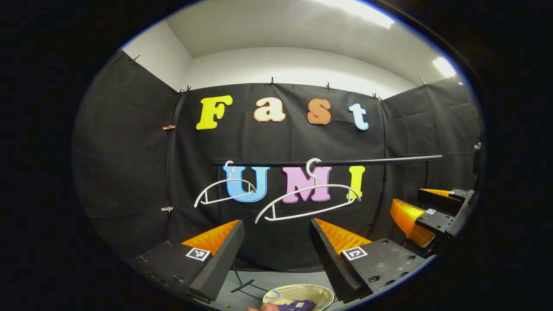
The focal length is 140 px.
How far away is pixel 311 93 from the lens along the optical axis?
41.22 inches

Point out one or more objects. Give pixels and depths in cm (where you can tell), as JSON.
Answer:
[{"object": "laundry hamper", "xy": [322, 293]}, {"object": "black rail", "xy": [372, 161], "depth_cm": 31.0}]

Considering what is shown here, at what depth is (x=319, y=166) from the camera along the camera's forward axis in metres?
0.399

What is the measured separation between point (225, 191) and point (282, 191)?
0.397 m

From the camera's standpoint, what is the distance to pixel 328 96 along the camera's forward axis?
1.046 meters

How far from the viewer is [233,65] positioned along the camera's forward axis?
1.195 metres

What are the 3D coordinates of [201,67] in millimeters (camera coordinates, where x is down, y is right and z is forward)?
(-1284, -939, 1183)

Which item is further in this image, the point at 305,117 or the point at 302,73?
the point at 302,73

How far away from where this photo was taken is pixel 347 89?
3.726ft

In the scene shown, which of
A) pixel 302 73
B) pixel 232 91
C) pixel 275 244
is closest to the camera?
pixel 275 244

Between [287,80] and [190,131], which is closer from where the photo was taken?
[190,131]

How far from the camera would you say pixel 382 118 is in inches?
41.29

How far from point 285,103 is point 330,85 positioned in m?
0.606

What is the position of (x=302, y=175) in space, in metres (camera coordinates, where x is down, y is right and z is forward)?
(0.139, 0.186, 0.937)

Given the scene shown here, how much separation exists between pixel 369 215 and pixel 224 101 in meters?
1.699

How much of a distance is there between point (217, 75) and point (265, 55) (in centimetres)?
66.7

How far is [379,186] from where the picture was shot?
38.39 inches

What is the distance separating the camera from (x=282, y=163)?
0.458 metres
